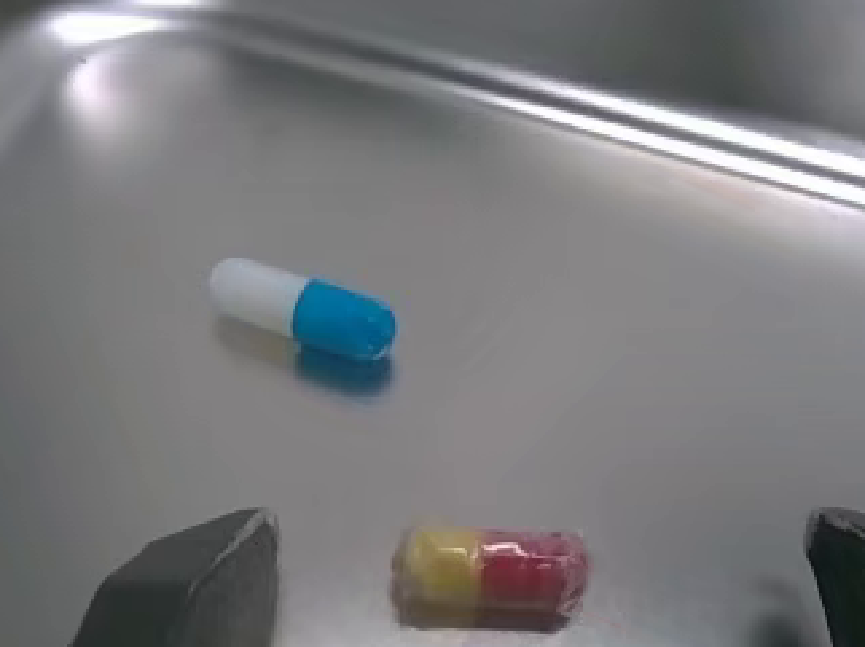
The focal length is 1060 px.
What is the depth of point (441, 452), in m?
0.113
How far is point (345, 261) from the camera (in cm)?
12.9
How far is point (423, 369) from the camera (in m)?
0.120
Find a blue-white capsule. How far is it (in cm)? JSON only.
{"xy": [326, 318], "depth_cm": 11.8}
